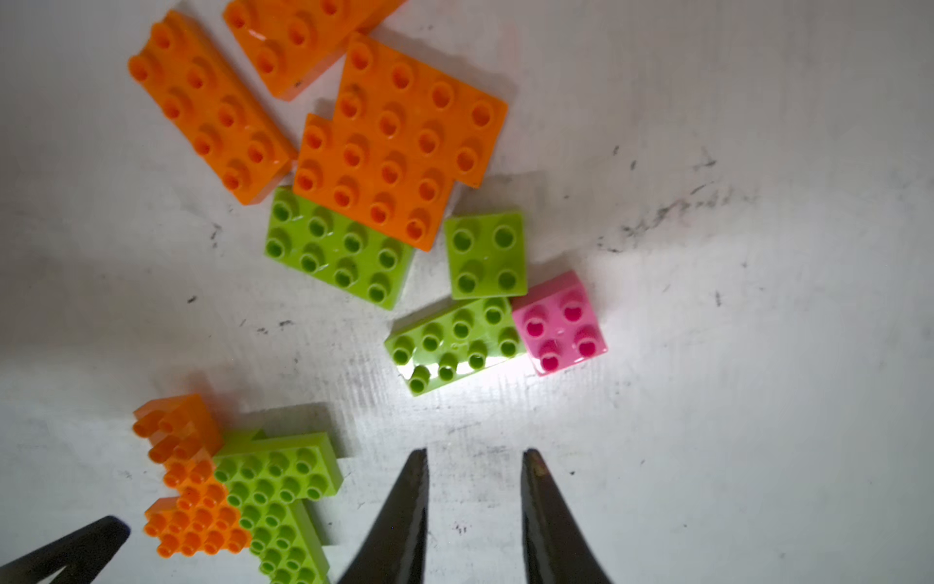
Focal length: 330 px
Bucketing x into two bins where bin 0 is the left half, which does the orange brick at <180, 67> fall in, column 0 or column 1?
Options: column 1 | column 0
column 0
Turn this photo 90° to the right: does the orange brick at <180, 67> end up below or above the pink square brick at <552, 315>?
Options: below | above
above
